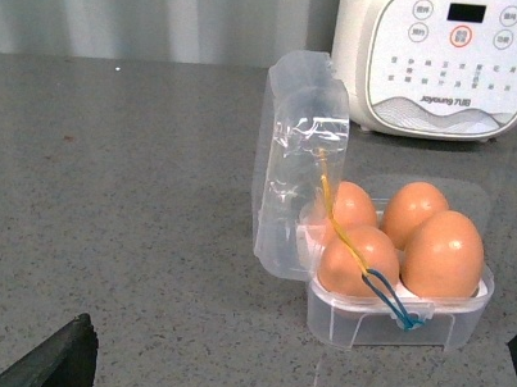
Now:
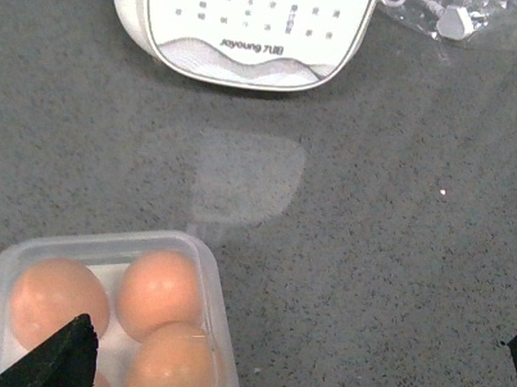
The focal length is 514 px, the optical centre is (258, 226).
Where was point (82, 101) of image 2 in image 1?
hidden
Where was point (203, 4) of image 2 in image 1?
[409, 70]
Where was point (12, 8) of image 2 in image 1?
[252, 106]
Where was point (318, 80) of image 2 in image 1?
[499, 127]
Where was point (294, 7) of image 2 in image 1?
[479, 66]
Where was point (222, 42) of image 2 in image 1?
[422, 99]
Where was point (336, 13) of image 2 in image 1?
[513, 69]
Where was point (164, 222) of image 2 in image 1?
hidden
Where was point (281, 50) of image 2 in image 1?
[468, 102]
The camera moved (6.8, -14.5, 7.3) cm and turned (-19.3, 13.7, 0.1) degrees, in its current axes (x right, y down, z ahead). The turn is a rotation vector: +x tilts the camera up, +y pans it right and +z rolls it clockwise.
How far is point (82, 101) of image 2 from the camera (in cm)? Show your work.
Match in image 1: hidden, so can't triangulate
Depth ≈ 37.6 cm
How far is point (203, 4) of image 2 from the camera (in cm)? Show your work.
Match in image 1: (409, 70)
Lens distortion: small
Without the rotation = (409, 70) rotated by (19.3, -13.7, -0.1) degrees = (295, -138)
Disparity in y = -138 - 4 = -142 px
Pixels from centre = -138 - 226 = -364 px
Depth = (focal length × move down - pixels from centre × move ahead) / disparity = (514 × (-14.5) - (-364) × 7.3) / (-142) = (-7453 - (-2657.2)) / (-142) = -4795.8 / (-142) = 33.8 cm
